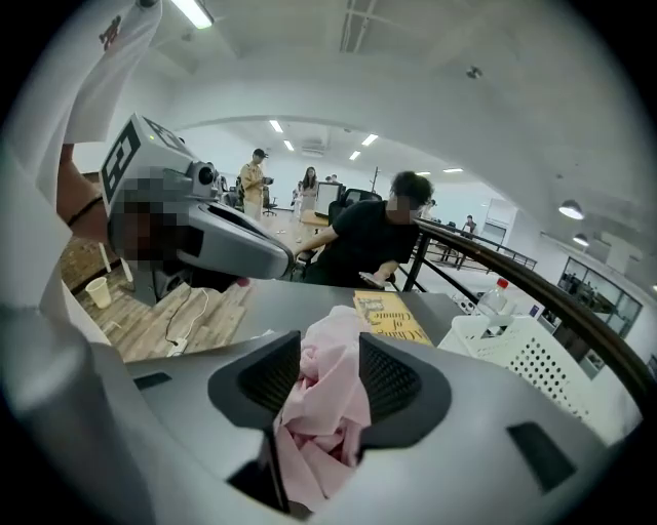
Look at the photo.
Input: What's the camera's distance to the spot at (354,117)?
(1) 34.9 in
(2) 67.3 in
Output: (2)
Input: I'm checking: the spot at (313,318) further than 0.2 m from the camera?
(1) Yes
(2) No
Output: (1)
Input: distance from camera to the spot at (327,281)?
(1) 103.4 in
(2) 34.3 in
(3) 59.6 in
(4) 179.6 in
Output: (2)
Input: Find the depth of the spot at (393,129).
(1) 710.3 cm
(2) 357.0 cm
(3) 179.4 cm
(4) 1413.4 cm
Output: (3)
